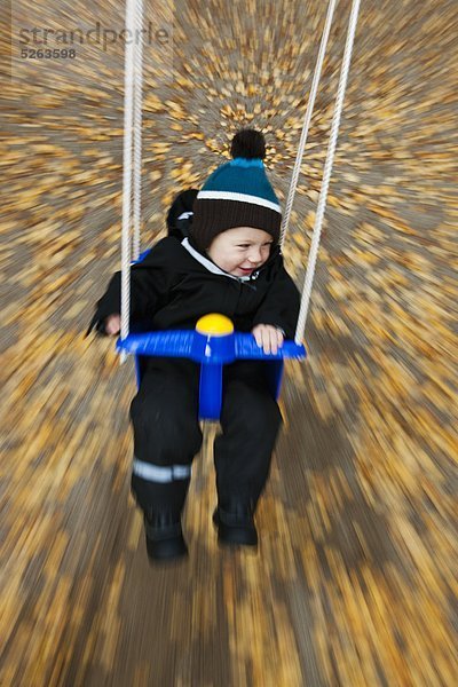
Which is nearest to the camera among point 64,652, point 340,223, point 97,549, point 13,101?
point 64,652

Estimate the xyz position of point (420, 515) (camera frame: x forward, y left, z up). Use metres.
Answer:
(1.34, -0.50, -0.45)

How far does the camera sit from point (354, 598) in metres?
1.14

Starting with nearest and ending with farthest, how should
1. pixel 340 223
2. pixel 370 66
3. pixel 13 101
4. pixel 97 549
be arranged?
pixel 97 549 < pixel 340 223 < pixel 13 101 < pixel 370 66

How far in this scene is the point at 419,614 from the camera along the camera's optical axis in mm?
1125

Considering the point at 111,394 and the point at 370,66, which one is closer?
the point at 111,394

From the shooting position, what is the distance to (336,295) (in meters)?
2.22

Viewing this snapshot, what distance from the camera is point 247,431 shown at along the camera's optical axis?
104 centimetres

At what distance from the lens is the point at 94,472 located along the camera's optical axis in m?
1.36

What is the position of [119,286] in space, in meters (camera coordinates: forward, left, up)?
(1.09, 0.23, 0.12)

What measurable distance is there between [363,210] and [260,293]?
6.26 feet

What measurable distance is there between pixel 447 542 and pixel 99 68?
4.35 meters

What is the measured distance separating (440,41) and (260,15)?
2.13 meters

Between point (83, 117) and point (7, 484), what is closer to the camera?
point (7, 484)

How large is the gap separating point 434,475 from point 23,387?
1.26m

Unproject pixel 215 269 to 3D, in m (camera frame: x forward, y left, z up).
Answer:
(1.22, 0.03, 0.18)

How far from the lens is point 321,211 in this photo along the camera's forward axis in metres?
0.90

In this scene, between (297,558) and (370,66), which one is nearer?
(297,558)

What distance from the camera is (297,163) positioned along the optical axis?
1.31 meters

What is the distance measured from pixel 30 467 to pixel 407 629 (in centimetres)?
99

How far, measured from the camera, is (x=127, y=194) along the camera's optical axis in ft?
2.84

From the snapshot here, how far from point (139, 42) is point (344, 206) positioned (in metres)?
2.24

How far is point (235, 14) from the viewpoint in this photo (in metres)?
5.70
